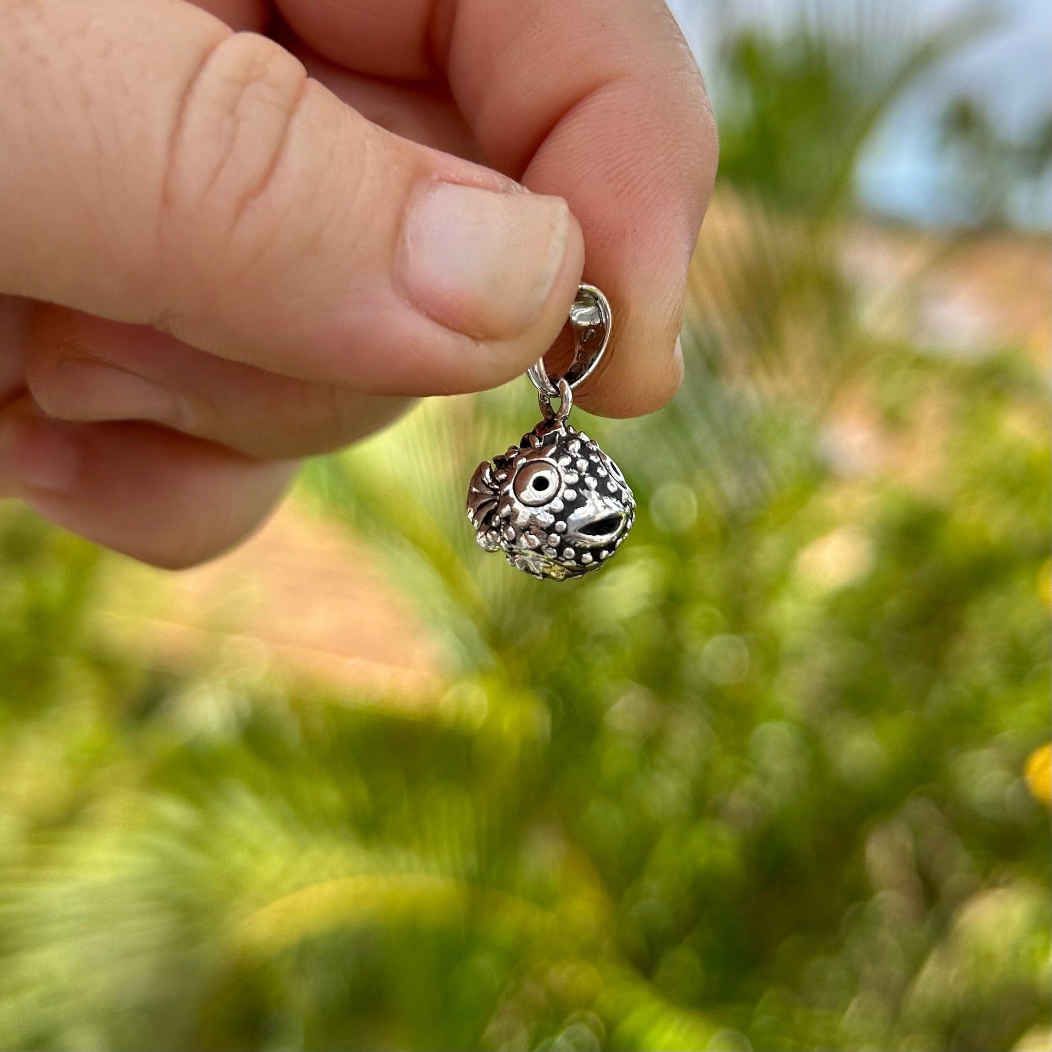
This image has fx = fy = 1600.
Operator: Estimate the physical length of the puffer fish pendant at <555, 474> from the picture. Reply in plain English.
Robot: It's 20 millimeters long.
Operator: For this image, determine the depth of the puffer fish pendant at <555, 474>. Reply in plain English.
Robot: It's roughly 109 millimeters from the lens.
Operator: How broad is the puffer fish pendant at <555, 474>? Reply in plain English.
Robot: That'd be about 10 millimeters.
